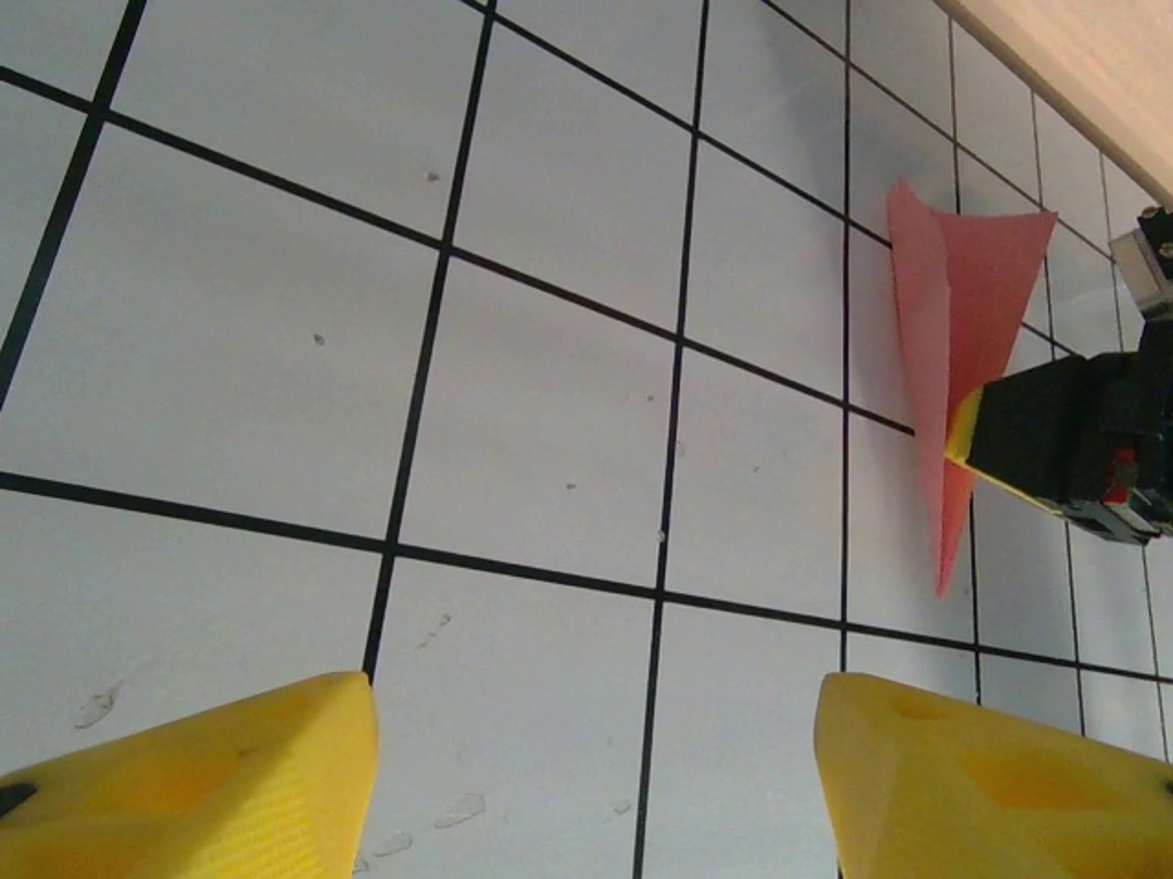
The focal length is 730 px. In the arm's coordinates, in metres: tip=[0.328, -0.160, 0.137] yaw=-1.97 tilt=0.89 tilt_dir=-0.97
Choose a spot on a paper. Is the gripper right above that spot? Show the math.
Paper: pixel (966, 270)
Where the gripper would land: (329, 664)
Offset right in the image ≈ 0.299 m
Offset up in the image ≈ 0.191 m
Image right, in the arm's axes = (cos(yaw), sin(yaw)) = (cos(-1.97), sin(-1.97)) = (-0.389, -0.921)
Image up, in the arm's axes = (-sin(yaw), cos(yaw)) = (0.921, -0.389)
Move = offset right × image right + offset up × image up = 0.299 × (-0.389, -0.921) + 0.191 × (0.921, -0.389) = (0.060, -0.350) m
Target = tip + move = (0.328, -0.160) + (0.060, -0.350) = (0.388, -0.510) m
Length of the move = √(0.060² + (-0.350)²) = 0.355 m
Lined up (within 0.02 m)? 0.355 ≥ 0.02, so no
